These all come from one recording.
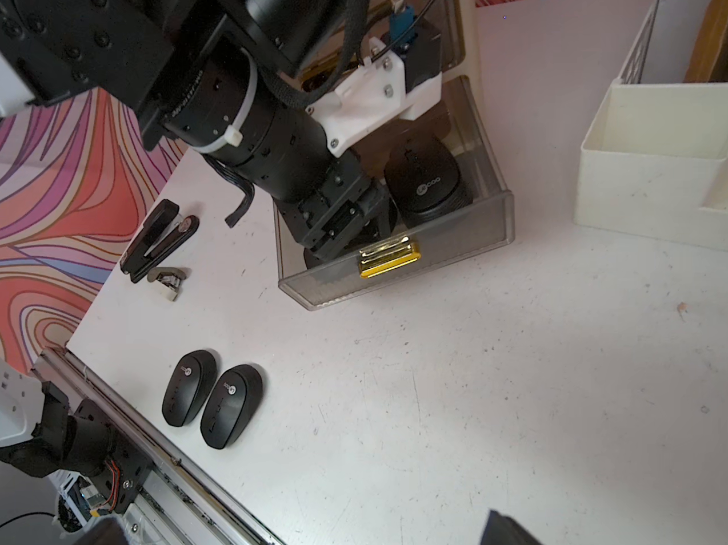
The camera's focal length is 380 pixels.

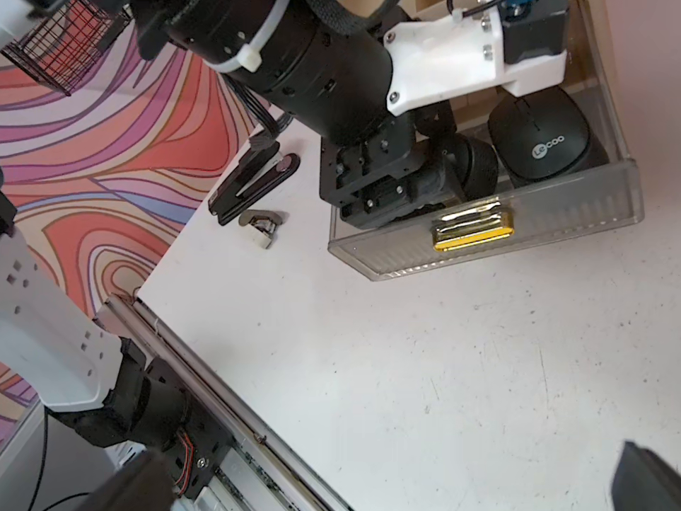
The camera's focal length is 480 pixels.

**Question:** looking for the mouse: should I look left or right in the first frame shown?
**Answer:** left

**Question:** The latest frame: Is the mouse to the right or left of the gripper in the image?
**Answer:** right

